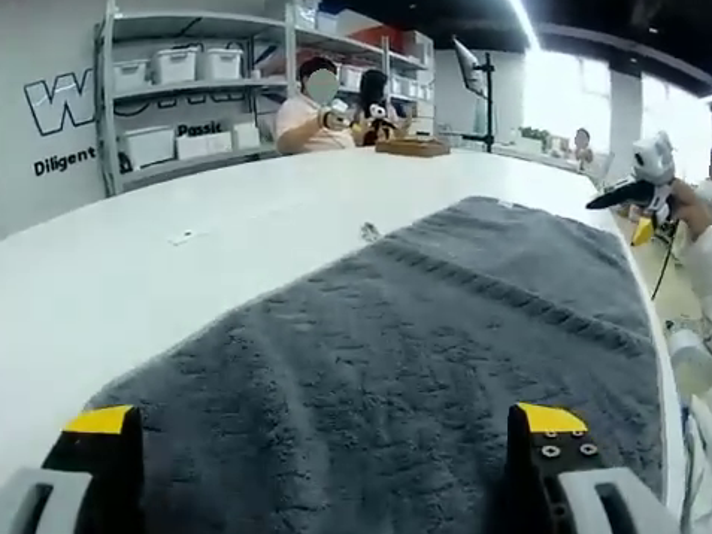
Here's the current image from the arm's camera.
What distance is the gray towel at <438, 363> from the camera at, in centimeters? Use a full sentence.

The gray towel at <438, 363> has a depth from the camera of 19.1 cm.

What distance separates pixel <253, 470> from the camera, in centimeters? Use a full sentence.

Relative to the camera, pixel <253, 470> sits at a depth of 11.7 cm.

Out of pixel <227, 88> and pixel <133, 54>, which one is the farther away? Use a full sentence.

As for pixel <227, 88> and pixel <133, 54>, the farther away is pixel <227, 88>.

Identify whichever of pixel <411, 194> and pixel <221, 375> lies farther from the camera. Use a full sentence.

Between pixel <411, 194> and pixel <221, 375>, the more distant from the lens is pixel <411, 194>.

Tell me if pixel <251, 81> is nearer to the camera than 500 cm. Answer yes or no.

yes

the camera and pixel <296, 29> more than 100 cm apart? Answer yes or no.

yes

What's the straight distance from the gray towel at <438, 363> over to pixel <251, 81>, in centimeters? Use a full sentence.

The segment joining the gray towel at <438, 363> and pixel <251, 81> has a length of 254.9 cm.

